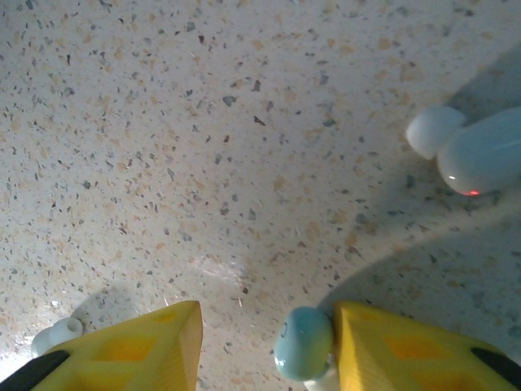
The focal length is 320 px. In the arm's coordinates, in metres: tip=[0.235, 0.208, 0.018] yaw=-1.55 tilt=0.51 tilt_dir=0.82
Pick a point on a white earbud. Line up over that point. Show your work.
White earbud: pixel (476, 155)
Where the gripper would land: (276, 304)
Gap right in the image: about 0.049 m
Gap up in the image: about 0.045 m
Image right, in the arm's axes = (cos(yaw), sin(yaw)) = (cos(-1.55), sin(-1.55)) = (0.021, -1.000)
Image up, in the arm's axes = (-sin(yaw), cos(yaw)) = (1.000, 0.021)
Move = gap right * image right + gap up * image up = 0.049 * (0.021, -1.000) + 0.045 * (1.000, 0.021) = (0.046, -0.048) m
Target = tip + move = (0.235, 0.208) + (0.046, -0.048) = (0.281, 0.160) m
Distance to move = sqrt(0.046^2 + (-0.048)^2) = 0.066 m
Lined up to begin with (within 0.02 m)? 0.066 >= 0.02, so no
